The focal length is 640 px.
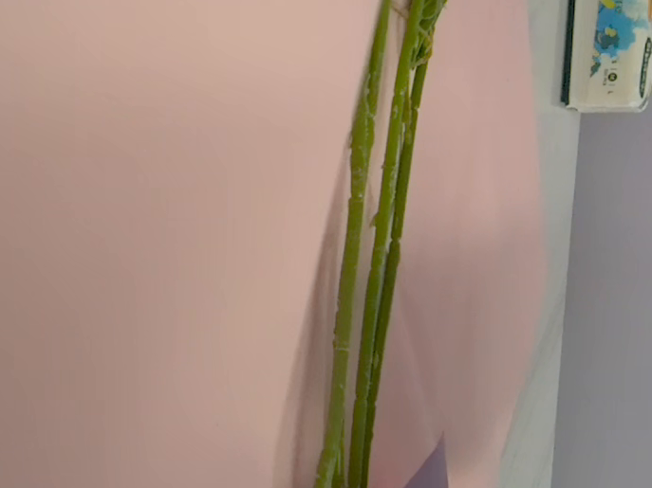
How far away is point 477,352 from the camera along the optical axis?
1.477 ft

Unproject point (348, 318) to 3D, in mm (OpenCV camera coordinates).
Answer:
(6, 27, 261)

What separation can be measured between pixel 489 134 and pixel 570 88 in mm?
210

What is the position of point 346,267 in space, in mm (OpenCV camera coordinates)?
(6, 8, 261)

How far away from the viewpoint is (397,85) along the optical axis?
28.0 cm

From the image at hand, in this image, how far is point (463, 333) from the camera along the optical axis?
0.42 metres

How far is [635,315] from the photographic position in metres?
0.76

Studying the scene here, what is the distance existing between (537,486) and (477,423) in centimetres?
27.0

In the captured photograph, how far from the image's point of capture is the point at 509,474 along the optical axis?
22.25 inches

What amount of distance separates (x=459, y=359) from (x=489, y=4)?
200 mm

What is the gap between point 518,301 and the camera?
541 mm

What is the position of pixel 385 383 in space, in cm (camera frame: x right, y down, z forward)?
(2.5, 6.0, 31.6)

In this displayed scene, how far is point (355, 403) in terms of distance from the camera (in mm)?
270

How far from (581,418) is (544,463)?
110 millimetres

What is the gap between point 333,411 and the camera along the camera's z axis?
0.849 feet

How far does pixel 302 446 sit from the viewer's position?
0.25 meters
